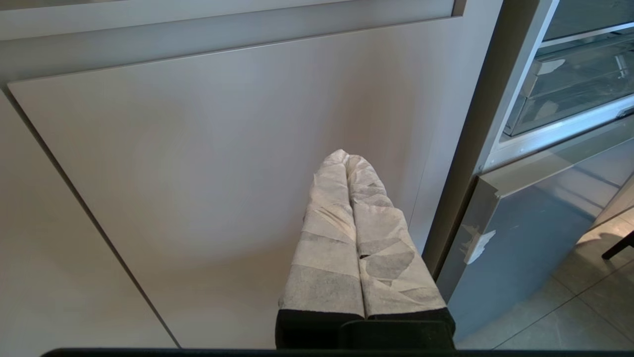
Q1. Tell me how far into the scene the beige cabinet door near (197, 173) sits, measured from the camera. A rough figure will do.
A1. 0.36 metres

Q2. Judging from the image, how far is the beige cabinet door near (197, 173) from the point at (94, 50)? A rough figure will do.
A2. 0.15 metres

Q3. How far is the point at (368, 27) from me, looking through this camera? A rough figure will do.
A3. 0.36 metres

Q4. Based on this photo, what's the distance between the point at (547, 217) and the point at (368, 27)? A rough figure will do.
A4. 0.67 metres

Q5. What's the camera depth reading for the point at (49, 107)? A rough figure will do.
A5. 0.26 metres

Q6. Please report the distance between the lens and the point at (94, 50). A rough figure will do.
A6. 0.26 metres

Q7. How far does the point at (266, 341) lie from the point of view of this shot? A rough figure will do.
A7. 0.67 metres

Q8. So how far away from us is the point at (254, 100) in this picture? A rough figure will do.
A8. 0.34 metres

